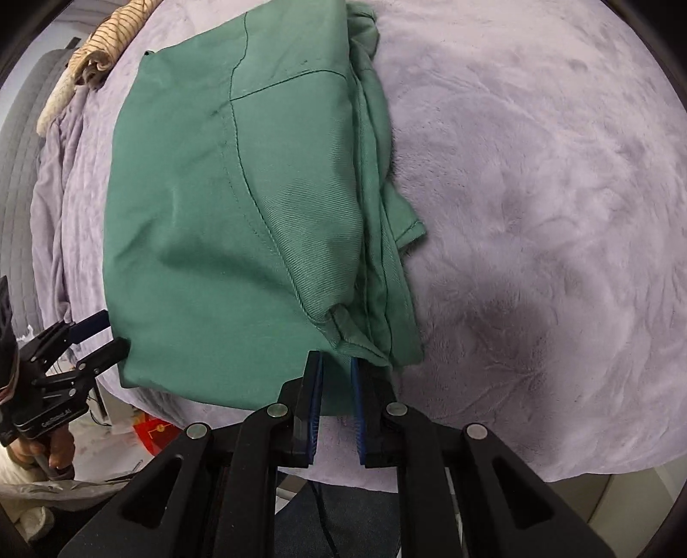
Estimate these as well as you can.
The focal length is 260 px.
(1) Which has the larger distance to the camera, point [166, 98] or point [123, 299]?
1) point [123, 299]
2) point [166, 98]
Solution: 1
(2) Which has the larger distance to the camera, point [545, 195] or point [224, 130]?
1) point [224, 130]
2) point [545, 195]
Solution: 1
(3) Which has the larger distance to the camera, point [153, 380] or point [435, 221]?
1) point [435, 221]
2) point [153, 380]
Solution: 2
